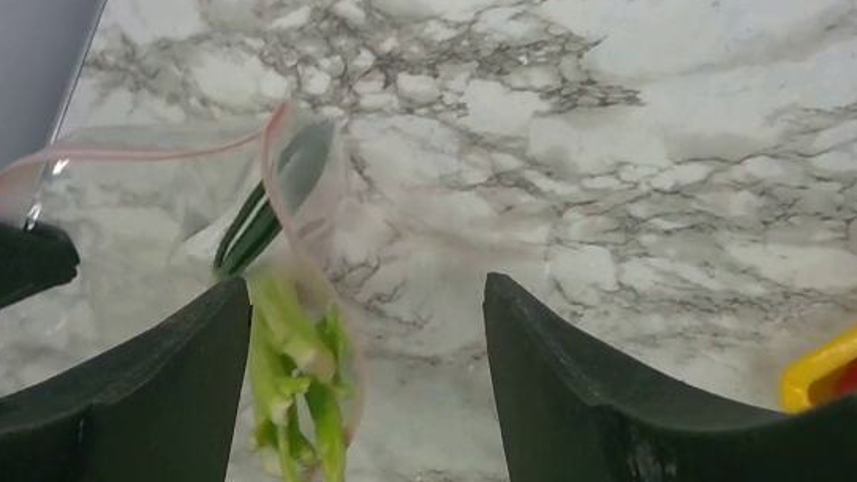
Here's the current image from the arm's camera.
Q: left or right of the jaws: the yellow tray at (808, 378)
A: The yellow tray at (808, 378)? right.
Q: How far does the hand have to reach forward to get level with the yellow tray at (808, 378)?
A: 44 millimeters forward.
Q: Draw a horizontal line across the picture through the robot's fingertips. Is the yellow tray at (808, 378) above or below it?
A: The yellow tray at (808, 378) appears below the robot's fingertips in the picture.
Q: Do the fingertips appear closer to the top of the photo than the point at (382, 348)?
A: Yes.
